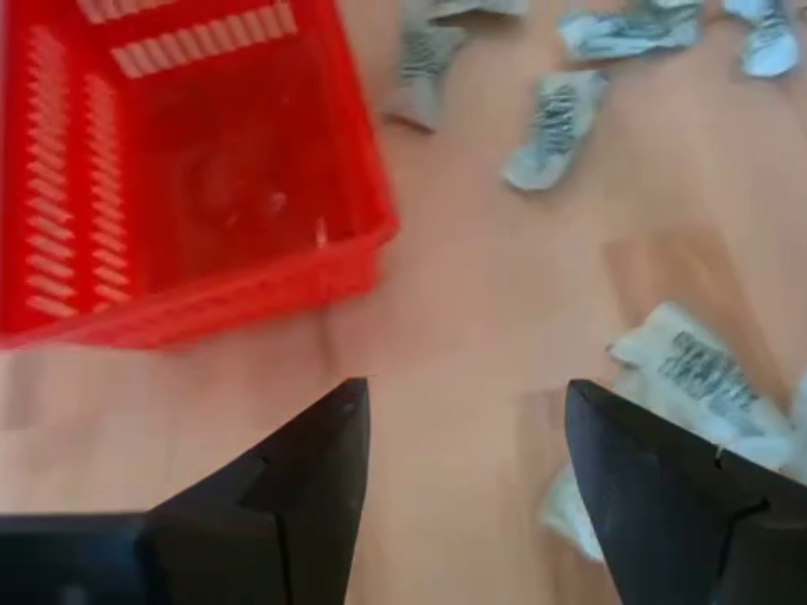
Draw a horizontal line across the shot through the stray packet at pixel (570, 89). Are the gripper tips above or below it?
Below.
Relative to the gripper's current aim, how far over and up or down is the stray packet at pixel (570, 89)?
Right: 0.05 metres; up: 0.06 metres.
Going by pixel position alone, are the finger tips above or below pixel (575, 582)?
Above.
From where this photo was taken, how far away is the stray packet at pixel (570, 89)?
0.21 metres.
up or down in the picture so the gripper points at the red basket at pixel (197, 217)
Up.
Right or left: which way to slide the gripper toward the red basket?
Left.
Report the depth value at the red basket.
0.21 metres.
